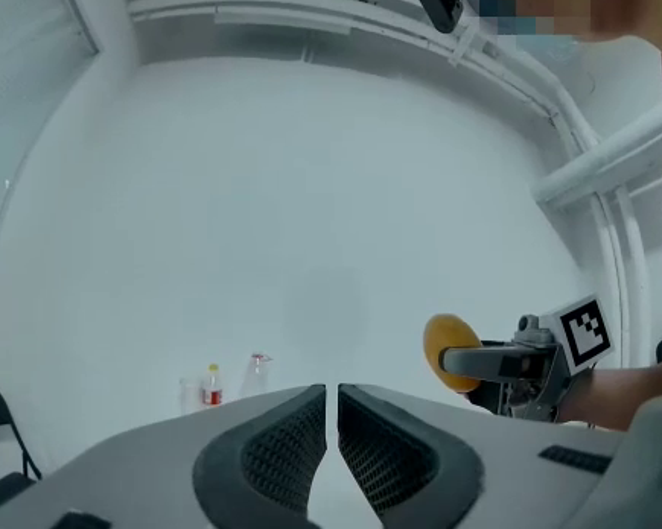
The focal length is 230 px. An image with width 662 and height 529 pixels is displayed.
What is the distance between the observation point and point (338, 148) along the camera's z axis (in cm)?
106.9

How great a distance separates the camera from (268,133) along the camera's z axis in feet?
3.36

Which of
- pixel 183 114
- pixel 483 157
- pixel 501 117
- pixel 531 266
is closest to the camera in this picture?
pixel 183 114

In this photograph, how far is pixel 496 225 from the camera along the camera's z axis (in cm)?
115.4

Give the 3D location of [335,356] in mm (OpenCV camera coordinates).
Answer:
(17, 336, 797)

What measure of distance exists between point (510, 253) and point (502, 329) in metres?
0.45

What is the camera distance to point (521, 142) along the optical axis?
5.045ft

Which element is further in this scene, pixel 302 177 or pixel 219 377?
pixel 302 177

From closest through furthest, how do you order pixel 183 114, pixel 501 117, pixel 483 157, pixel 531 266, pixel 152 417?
pixel 152 417, pixel 183 114, pixel 531 266, pixel 483 157, pixel 501 117

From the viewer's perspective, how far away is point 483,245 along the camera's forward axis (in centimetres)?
108.7

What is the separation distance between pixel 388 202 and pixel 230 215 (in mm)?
694

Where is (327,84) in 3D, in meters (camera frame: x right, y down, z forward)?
(-0.017, -1.116, 1.215)

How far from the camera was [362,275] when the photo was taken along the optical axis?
0.90m

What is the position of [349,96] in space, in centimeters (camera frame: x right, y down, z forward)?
(11.0, -101.6, 121.2)

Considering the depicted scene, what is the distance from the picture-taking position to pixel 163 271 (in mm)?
758

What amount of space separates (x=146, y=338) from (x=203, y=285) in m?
0.29

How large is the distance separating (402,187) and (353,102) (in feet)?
2.07

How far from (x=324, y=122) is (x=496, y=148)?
4.250 ft

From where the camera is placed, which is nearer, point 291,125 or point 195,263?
point 195,263

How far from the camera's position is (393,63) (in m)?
1.45

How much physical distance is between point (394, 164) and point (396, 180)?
0.10 m

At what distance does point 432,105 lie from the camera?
1360mm

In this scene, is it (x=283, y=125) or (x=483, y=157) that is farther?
(x=483, y=157)
